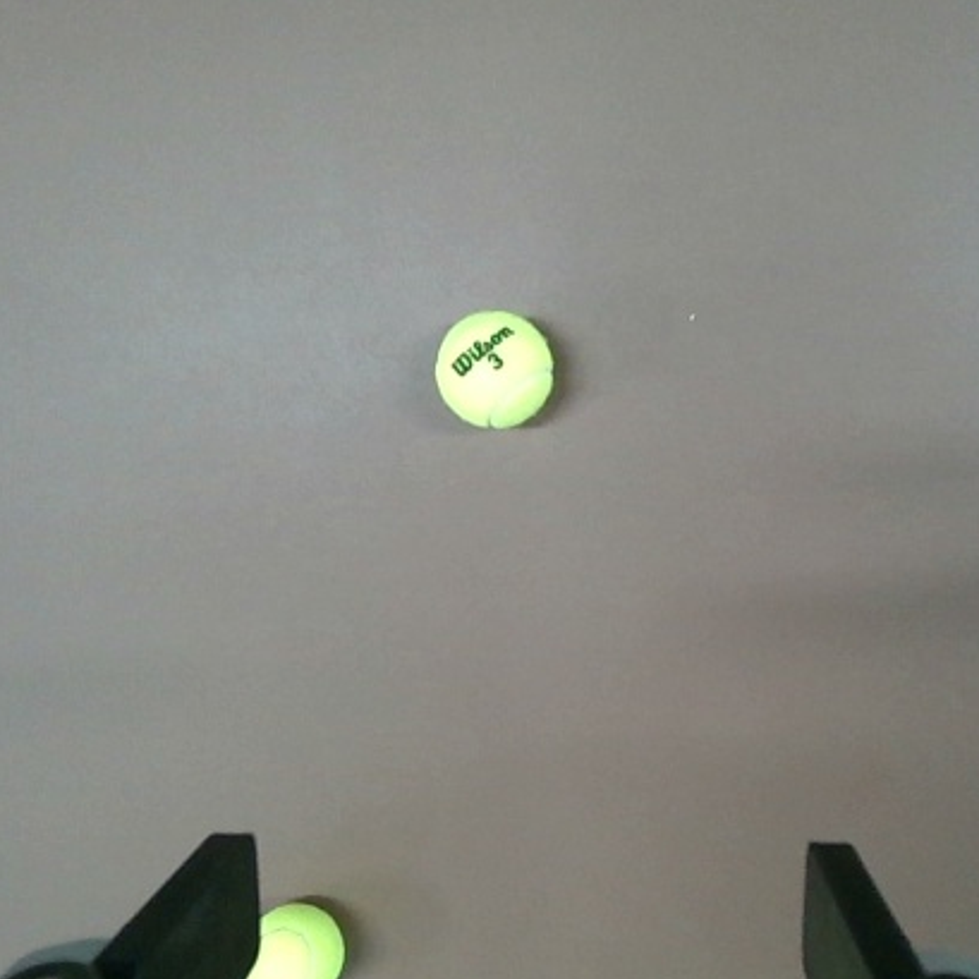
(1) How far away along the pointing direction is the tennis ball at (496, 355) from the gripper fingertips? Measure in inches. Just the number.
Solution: 14.5
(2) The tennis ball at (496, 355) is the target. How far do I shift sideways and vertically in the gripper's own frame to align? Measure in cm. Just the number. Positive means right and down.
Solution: [-4.3, -13.6]
